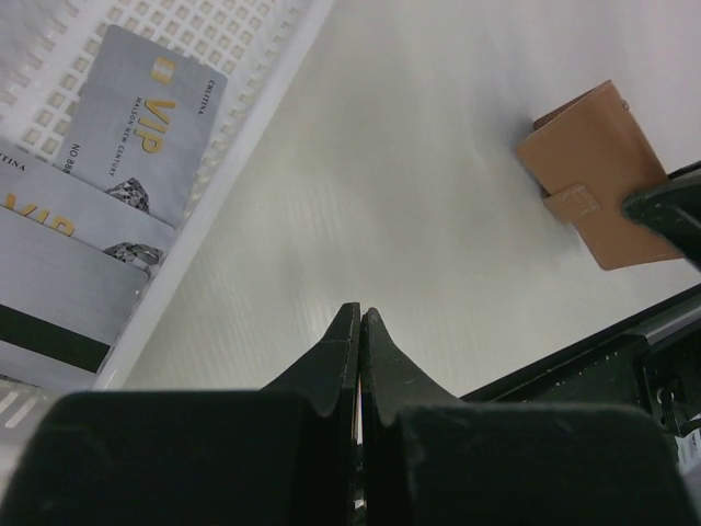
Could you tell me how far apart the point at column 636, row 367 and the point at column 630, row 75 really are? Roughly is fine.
9 inches

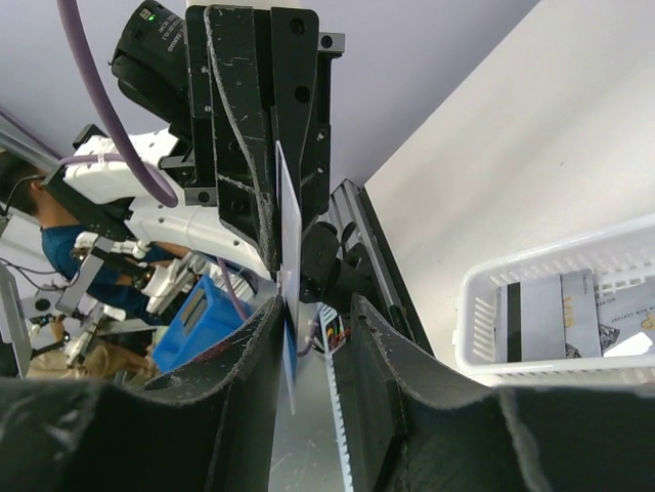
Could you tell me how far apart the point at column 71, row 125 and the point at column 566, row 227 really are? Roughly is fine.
29 inches

